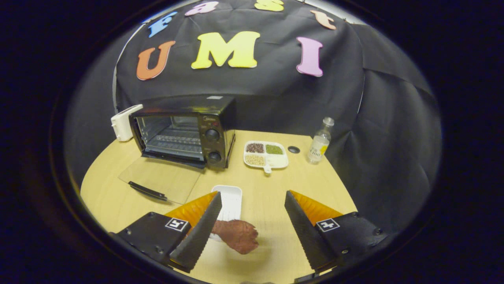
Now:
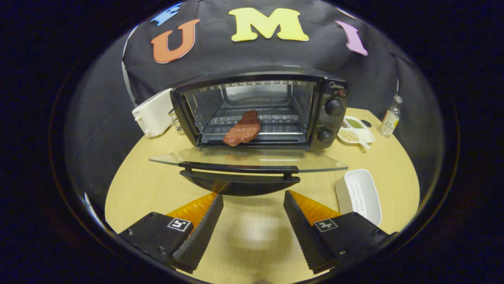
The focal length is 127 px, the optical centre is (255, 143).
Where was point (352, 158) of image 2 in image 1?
[249, 180]
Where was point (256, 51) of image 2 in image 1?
[208, 79]
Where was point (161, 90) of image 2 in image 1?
[135, 103]
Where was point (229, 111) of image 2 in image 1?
[170, 131]
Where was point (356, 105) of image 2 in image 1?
[301, 130]
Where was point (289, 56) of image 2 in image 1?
[234, 83]
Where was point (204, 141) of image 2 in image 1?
[147, 150]
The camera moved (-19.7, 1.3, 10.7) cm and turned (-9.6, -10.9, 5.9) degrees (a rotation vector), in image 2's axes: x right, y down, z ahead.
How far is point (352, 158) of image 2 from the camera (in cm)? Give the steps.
Same point in image 1: (249, 180)
Lens distortion: too large to triangulate
Depth ≈ 25.9 cm
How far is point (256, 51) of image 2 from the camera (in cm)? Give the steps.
Same point in image 1: (208, 79)
Lens distortion: too large to triangulate
Depth ≈ 41.6 cm
